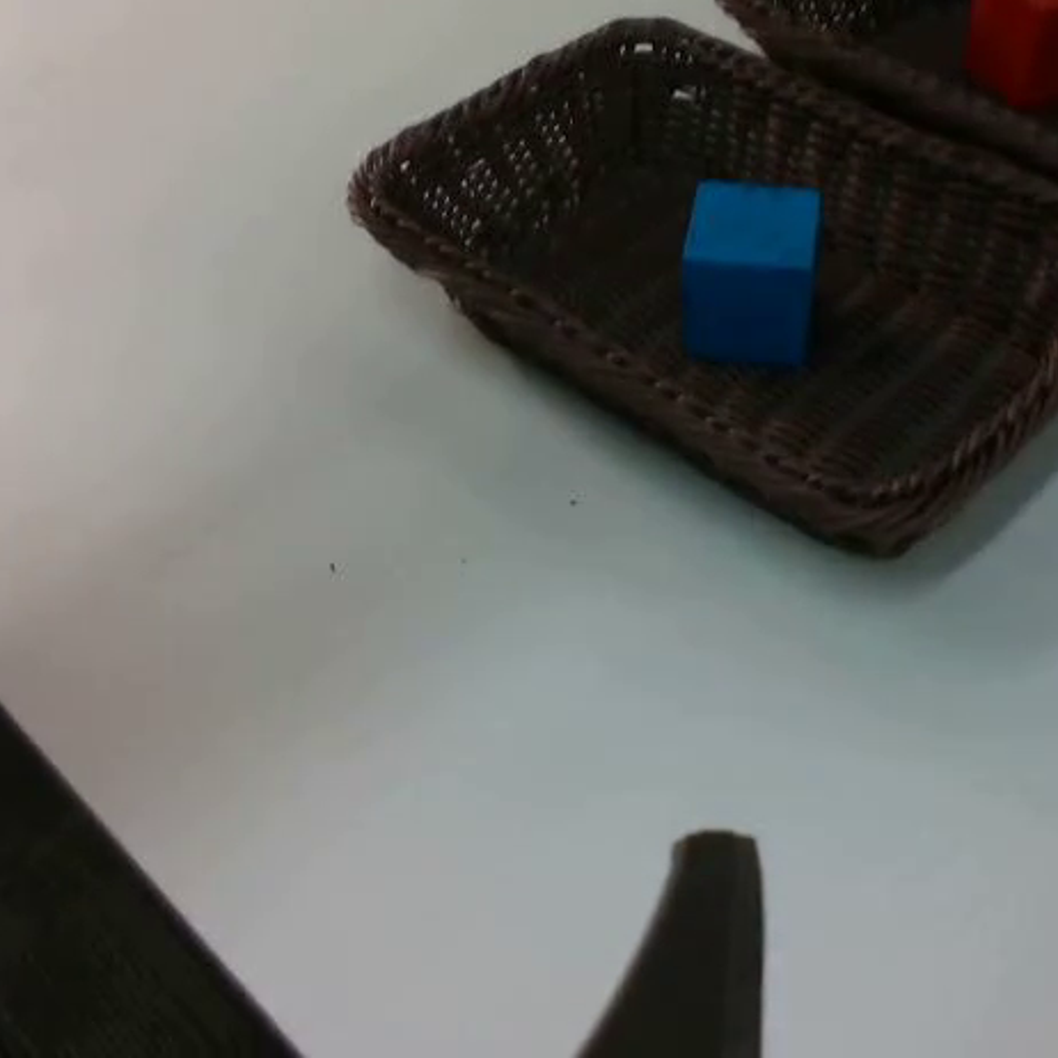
[request] Suppose the frame gets spun around a half turn. Would the red cube @ (1047, 14) then be to the left or right of the blue cube @ (752, 243)?
[reply] left
[request] In a left-right mirrored copy of the photo, which side of the red cube @ (1047, 14) is the blue cube @ (752, 243) on, right or left?
[reply] right
[request] Cropping slivers off the image's lower edge, which object is lost sooner, the red cube @ (1047, 14) or the blue cube @ (752, 243)?
[reply] the blue cube
